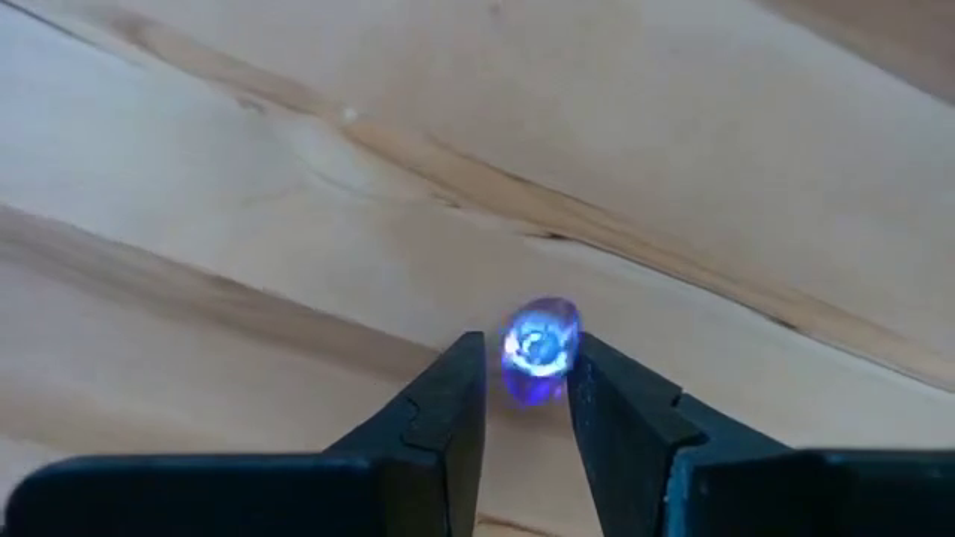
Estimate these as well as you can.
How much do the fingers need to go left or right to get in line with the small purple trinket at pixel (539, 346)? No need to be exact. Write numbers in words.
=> One millimetre to the right.
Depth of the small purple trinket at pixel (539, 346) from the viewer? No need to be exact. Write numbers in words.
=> One hundred three millimetres.
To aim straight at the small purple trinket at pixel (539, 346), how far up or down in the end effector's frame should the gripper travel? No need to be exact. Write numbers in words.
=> Four millimetres up.
